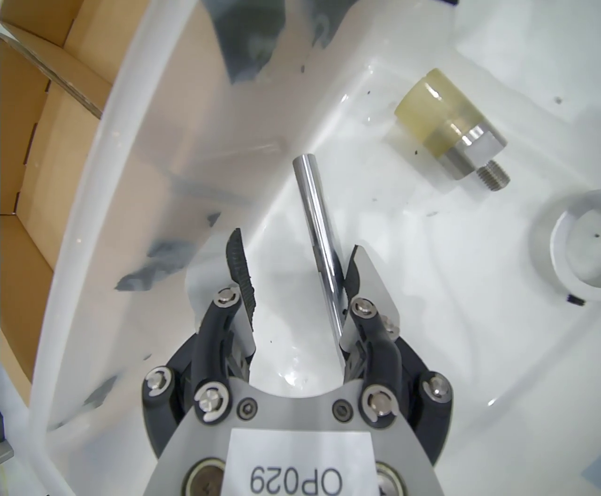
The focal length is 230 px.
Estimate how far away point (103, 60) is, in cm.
19.1
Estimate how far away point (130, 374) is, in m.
0.144
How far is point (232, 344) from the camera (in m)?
0.078
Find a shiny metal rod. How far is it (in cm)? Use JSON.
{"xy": [316, 227], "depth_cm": 12.9}
